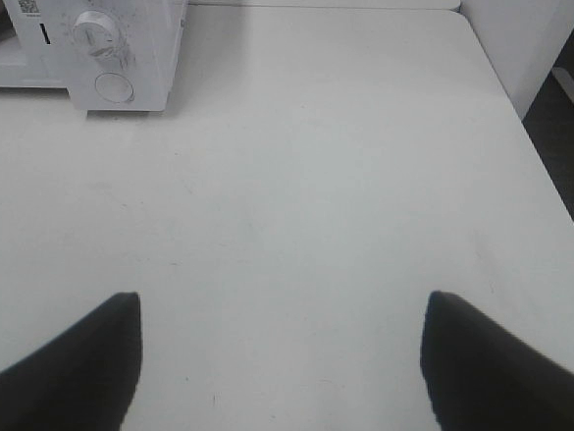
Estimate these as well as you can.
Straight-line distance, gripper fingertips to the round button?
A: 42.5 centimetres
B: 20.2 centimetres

A

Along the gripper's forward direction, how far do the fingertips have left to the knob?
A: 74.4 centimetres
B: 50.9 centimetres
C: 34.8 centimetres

C

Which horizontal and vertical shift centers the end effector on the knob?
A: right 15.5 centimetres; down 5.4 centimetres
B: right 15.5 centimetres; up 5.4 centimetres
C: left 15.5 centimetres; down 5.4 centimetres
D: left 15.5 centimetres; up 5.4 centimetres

D

